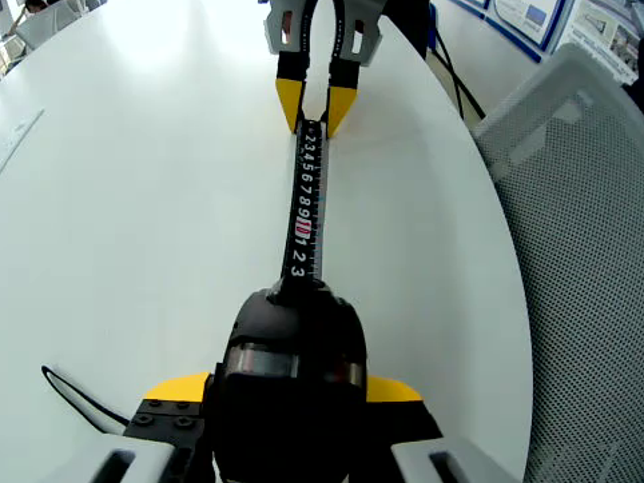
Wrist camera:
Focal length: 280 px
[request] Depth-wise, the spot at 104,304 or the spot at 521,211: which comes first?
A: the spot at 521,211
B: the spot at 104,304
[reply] B
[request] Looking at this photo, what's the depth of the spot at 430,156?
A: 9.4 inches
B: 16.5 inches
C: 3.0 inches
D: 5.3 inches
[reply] A
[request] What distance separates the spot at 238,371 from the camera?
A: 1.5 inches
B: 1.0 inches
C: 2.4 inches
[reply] C
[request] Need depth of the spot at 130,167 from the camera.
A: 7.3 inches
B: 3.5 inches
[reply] A
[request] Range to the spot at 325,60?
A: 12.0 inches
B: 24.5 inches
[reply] A
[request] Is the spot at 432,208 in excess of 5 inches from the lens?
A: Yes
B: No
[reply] A
